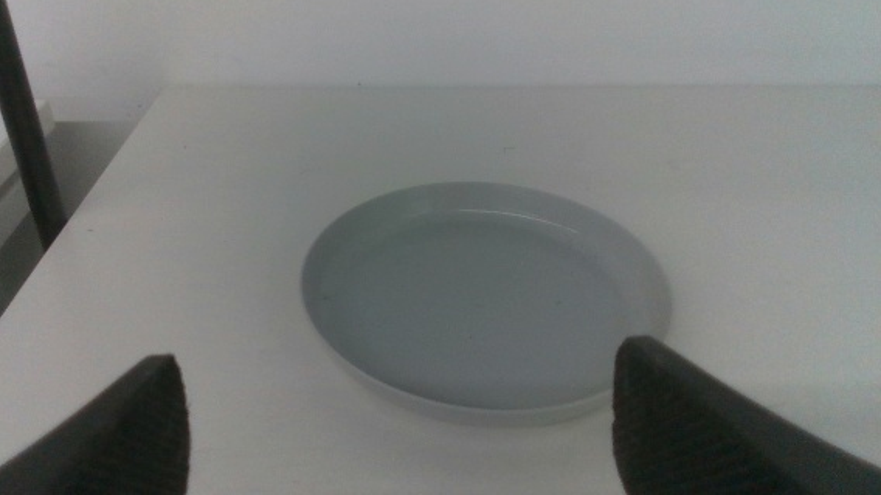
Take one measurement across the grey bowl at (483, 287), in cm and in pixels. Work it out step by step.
True span ≈ 18.5 cm
Opposite edges: (304, 303), (669, 303)
Span in the image = 669 - 304 = 365 px
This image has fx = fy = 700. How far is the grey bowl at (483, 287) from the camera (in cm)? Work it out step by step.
Distance from the camera = focal length * true span / span in the image = 700 * 18.5 / 365 = 35.5 cm
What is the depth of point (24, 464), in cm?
8.3
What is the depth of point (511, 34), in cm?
60.9
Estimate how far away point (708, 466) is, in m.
0.089
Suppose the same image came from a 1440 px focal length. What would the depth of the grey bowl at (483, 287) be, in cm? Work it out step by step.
Distance from the camera = focal length * true span / span in the image = 1440 * 18.5 / 365 = 73.0 cm
